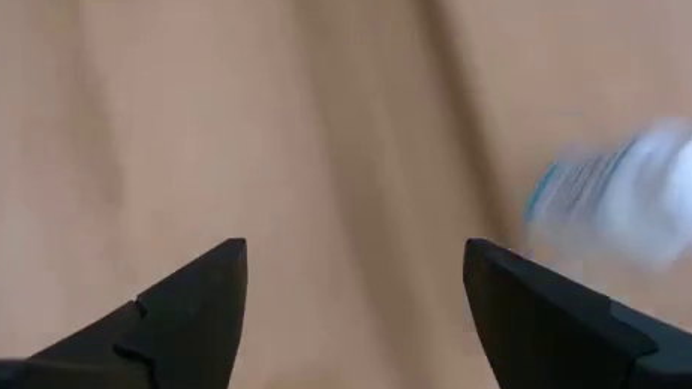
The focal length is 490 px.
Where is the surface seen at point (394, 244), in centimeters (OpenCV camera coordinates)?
(2.7, 2.8, 28.0)

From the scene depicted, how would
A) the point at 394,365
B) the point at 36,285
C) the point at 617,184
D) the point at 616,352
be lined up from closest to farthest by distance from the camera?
the point at 616,352
the point at 617,184
the point at 36,285
the point at 394,365

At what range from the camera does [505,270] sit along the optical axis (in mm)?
91

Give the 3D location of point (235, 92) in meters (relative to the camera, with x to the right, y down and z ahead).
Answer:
(-0.062, -0.058, 0.268)

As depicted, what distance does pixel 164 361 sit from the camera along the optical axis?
6.1 centimetres

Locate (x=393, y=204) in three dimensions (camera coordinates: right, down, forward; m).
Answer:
(0.027, 0.005, 0.282)

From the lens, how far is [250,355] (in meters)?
0.26

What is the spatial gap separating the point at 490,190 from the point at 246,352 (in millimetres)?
168

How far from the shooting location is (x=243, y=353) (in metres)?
0.26

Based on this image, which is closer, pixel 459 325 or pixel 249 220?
pixel 249 220

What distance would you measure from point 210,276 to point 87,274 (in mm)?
195

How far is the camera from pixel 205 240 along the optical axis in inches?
10.12

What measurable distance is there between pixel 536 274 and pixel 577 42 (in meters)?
0.22

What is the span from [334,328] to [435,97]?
146mm

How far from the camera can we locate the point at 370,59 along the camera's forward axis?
0.29 meters

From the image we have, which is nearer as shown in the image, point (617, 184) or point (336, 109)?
point (617, 184)

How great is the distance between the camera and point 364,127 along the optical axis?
0.28 meters

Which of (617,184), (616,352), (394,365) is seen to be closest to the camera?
(616,352)

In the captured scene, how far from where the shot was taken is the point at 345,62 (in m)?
0.28

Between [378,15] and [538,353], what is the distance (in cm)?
25.0

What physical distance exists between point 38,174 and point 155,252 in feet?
0.24

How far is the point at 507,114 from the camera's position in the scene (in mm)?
253
